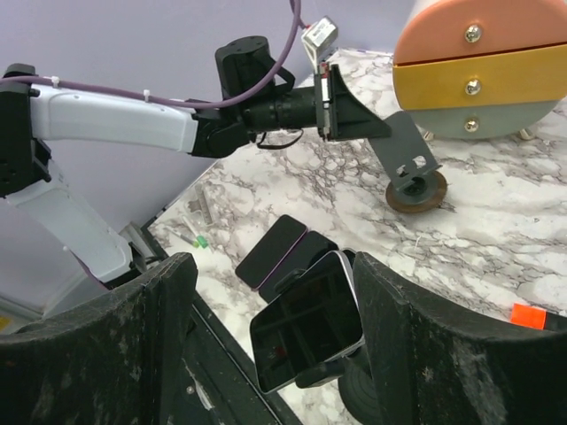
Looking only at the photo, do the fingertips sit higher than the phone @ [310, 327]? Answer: Yes.
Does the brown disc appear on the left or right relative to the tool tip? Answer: Aligning the TCP with the brown disc requires a shift to the right.
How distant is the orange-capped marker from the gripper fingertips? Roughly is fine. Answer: Measured from the fingertips, the orange-capped marker is 0.40 m away.
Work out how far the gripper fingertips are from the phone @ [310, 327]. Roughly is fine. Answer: The gap between the jaw tips and the phone @ [310, 327] is about 0.14 m.
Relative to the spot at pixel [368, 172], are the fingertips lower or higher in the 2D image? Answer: The fingertips are lower in the 2D image.
